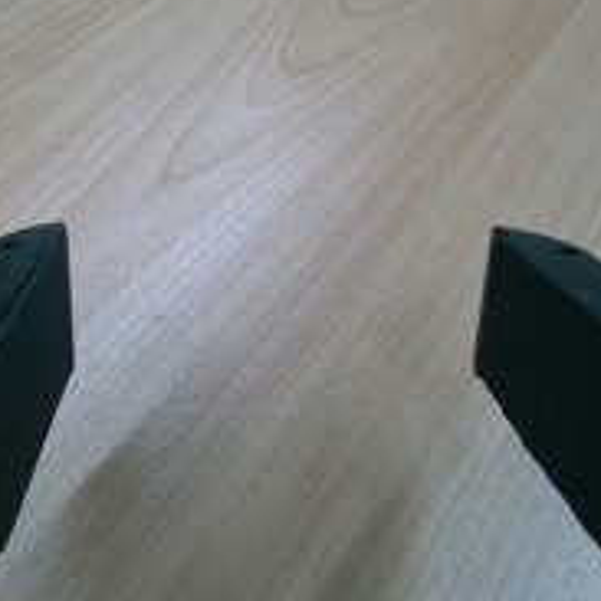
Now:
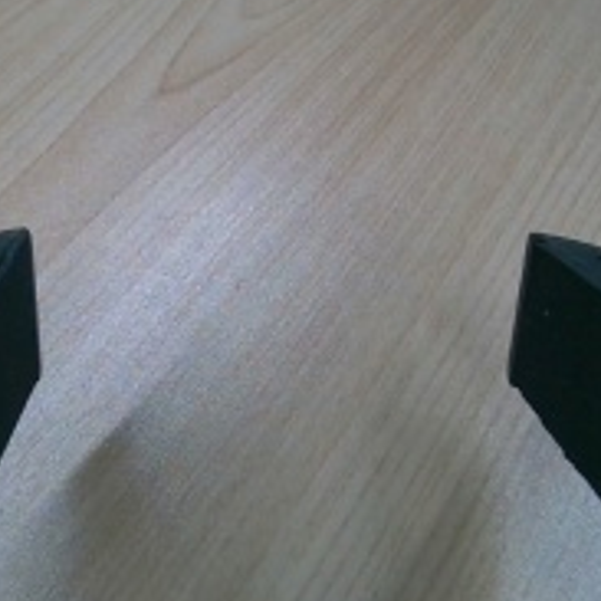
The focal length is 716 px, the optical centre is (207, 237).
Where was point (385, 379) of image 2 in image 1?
[398, 516]
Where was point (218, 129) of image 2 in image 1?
[223, 226]
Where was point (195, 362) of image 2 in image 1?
[196, 489]
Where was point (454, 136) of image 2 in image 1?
[465, 248]
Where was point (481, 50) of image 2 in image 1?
[489, 158]
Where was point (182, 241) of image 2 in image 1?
[184, 349]
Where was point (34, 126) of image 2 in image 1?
[28, 209]
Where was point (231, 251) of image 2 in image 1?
[236, 363]
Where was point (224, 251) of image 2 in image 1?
[229, 362]
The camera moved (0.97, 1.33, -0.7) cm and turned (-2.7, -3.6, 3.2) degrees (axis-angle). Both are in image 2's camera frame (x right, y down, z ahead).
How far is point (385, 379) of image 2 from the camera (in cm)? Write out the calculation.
Match in image 1: (398, 516)
Lens distortion: small
Corrected for the turn = (398, 516) rotated by (2.7, 3.6, -3.2) degrees = (458, 471)
Disparity in y = 471 − 379 = 92 px
Pixels from centre = 471 − 237 = 234 px
Depth = (focal length × move down − pixels from centre × move ahead) / disparity = (716 × 1.33 − 234 × (-0.7)) / 92 = (952.28 − (-163.8)) / 92 = 1116.08 / 92 = 12.1 cm
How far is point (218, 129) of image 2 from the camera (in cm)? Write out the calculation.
Match in image 1: (223, 226)
Lens distortion: small
Corrected for the turn = (223, 226) rotated by (2.7, 3.6, -3.2) degrees = (267, 190)
Disparity in y = 190 − 129 = 61 px
Pixels from centre = 190 − 237 = -47 px
Depth = (focal length × move down − pixels from centre × move ahead) / disparity = (716 × 1.33 − (-47) × (-0.7)) / 61 = (952.28 − 32.9) / 61 = 919.38 / 61 = 15.1 cm
